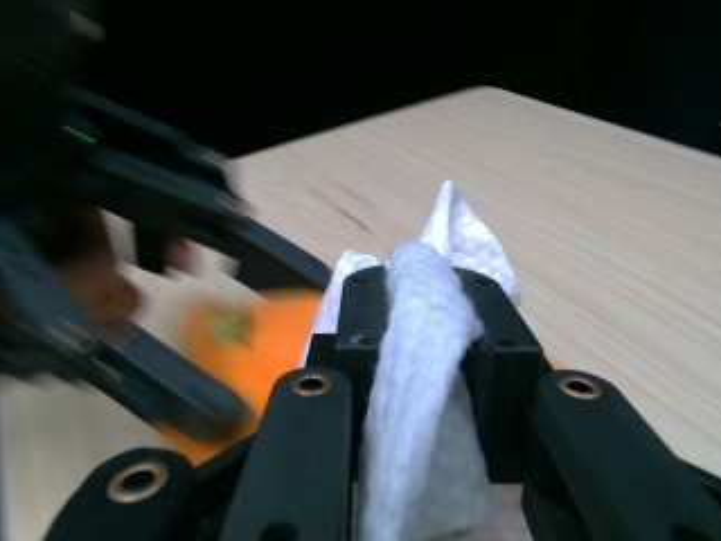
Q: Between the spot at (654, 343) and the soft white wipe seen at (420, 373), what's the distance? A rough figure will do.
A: It's about 26 cm.
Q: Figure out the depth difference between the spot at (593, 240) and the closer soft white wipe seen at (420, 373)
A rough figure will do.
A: About 29 cm.
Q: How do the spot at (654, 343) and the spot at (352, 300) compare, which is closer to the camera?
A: The closer one is the spot at (352, 300).
